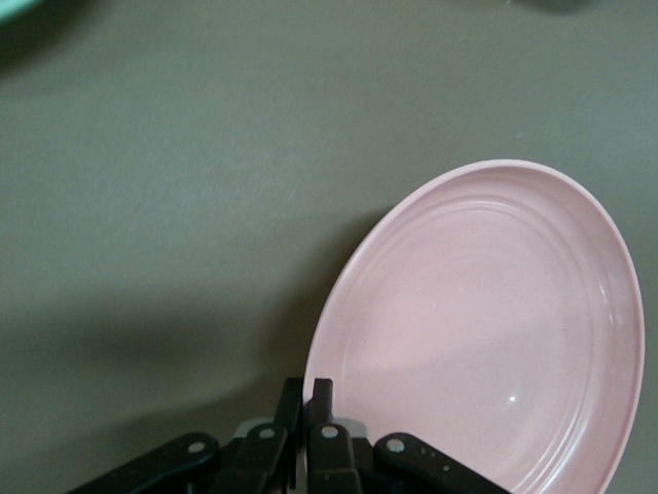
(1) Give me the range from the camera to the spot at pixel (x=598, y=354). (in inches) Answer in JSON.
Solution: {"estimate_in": 8.0}
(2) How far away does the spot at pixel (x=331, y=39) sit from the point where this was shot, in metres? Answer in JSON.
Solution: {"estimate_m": 0.199}
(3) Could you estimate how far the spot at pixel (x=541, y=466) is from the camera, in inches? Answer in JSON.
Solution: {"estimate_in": 7.8}
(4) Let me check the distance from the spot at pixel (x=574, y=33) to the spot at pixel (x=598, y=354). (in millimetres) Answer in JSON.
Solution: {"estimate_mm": 206}
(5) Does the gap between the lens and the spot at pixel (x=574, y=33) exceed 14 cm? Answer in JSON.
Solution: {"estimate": true}
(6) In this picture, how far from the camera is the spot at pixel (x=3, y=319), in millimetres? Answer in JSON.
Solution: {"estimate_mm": 151}
